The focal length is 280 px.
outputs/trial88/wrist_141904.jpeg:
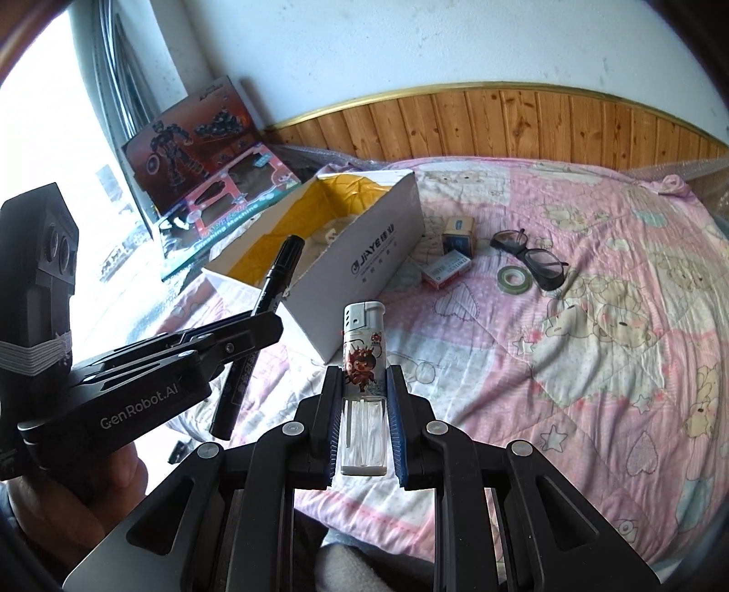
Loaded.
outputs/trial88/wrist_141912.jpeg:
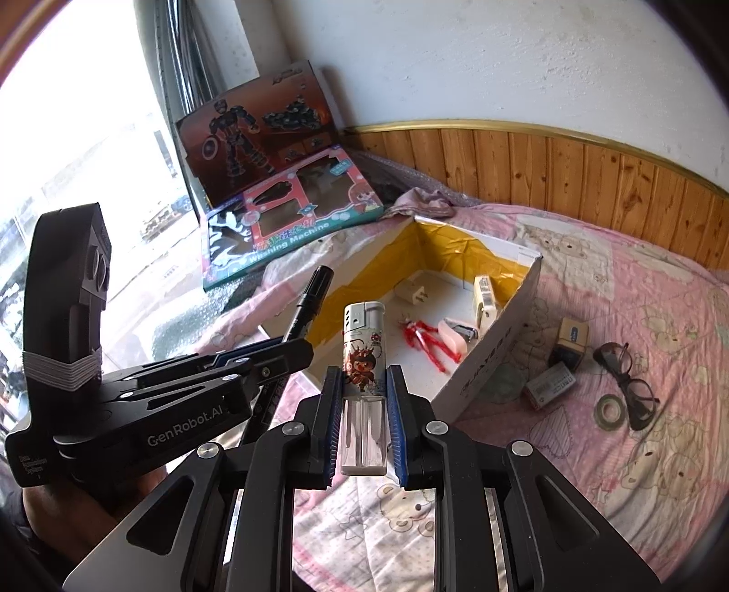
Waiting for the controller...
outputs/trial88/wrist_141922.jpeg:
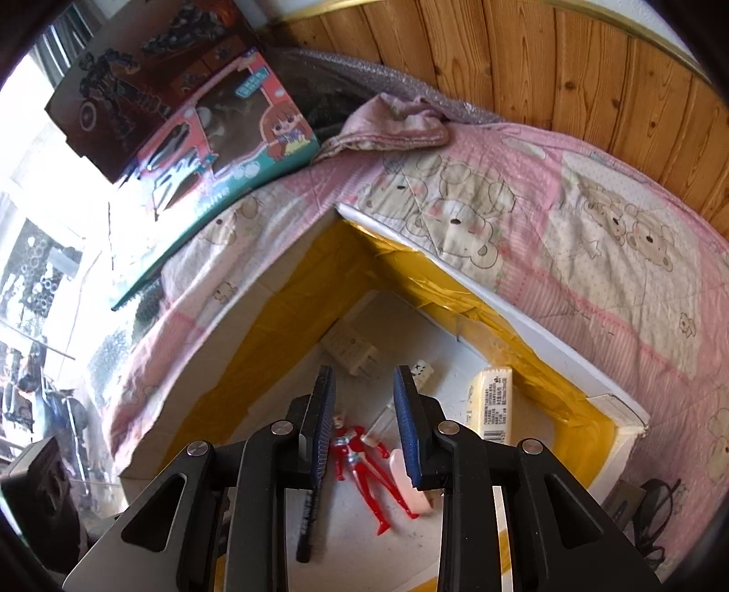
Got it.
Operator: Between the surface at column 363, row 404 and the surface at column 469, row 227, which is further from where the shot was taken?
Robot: It's the surface at column 469, row 227.
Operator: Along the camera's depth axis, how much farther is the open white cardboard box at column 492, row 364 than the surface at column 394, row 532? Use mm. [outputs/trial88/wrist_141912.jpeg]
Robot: The open white cardboard box at column 492, row 364 sits 83 millimeters further back.
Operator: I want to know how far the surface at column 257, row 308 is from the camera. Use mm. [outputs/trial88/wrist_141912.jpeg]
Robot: The depth is 528 millimeters.
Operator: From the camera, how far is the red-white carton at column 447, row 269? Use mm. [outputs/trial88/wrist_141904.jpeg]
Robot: The camera is 389 millimeters from the red-white carton at column 447, row 269.
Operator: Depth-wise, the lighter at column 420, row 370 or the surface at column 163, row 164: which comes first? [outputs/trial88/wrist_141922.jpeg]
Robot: The lighter at column 420, row 370.
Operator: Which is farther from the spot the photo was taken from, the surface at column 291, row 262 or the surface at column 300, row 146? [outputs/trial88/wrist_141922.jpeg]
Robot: Farther: the surface at column 300, row 146
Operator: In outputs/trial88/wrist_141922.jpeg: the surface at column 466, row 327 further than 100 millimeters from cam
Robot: yep
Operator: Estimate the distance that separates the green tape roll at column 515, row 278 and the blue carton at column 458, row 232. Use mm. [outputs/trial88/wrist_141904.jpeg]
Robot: About 108 millimeters, straight-line.
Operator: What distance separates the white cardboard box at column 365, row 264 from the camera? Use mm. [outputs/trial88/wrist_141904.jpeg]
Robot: About 367 millimeters.
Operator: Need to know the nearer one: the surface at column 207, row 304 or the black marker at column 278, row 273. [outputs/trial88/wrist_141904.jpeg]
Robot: That would be the black marker at column 278, row 273.
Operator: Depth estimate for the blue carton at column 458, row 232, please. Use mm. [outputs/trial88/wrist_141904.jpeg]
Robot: That's 393 millimeters.
